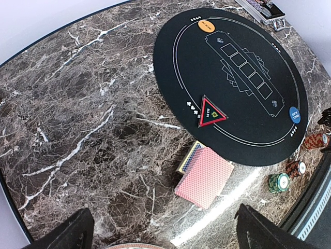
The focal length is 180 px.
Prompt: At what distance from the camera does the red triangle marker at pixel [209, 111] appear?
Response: About 35.1 centimetres

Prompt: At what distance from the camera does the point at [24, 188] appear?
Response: About 25.8 centimetres

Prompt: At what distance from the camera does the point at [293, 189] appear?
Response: About 33.4 centimetres

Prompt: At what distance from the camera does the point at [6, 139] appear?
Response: About 27.7 centimetres

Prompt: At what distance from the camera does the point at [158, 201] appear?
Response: About 29.3 centimetres

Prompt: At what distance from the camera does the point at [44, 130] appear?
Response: About 29.7 centimetres

